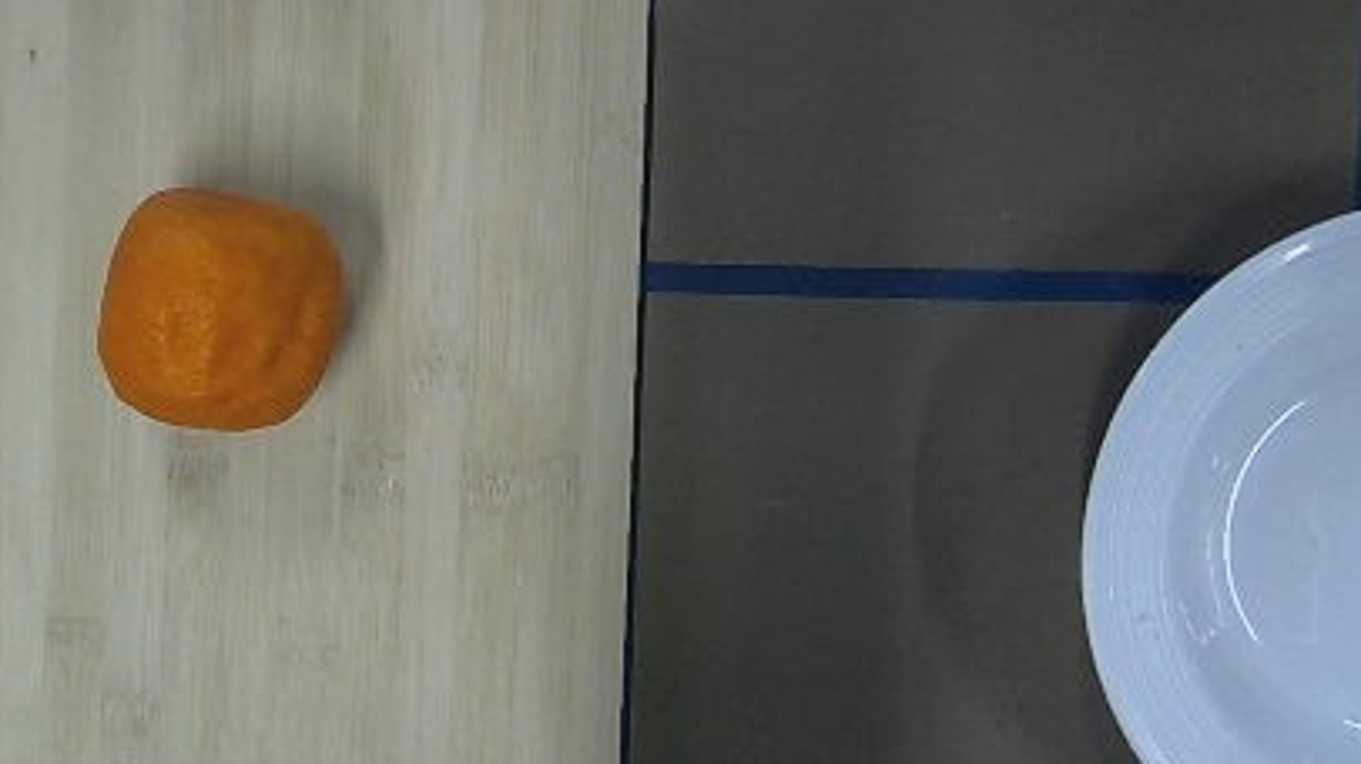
[request] I'm about to grab the orange. How wide is it in centimeters? Return JSON.
[reply] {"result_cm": 7}
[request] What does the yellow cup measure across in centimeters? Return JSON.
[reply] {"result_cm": null}
